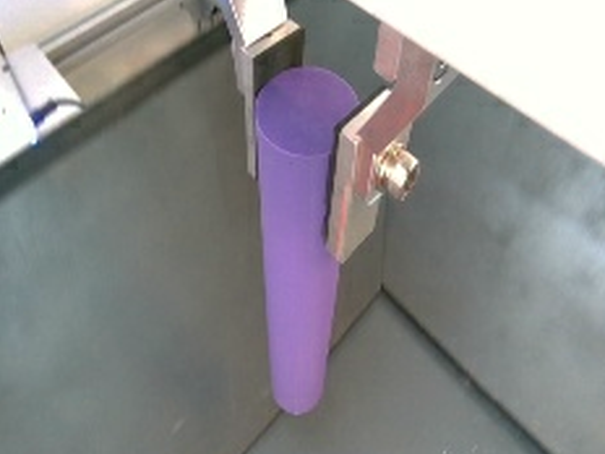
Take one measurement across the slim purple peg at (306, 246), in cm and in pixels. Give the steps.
Actual size ≈ 15.6 cm
Edges: (306, 69), (306, 410)
Apparent size = 410 − 69 = 341 px
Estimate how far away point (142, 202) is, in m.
0.28
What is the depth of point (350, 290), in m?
0.37
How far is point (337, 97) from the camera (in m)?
0.14
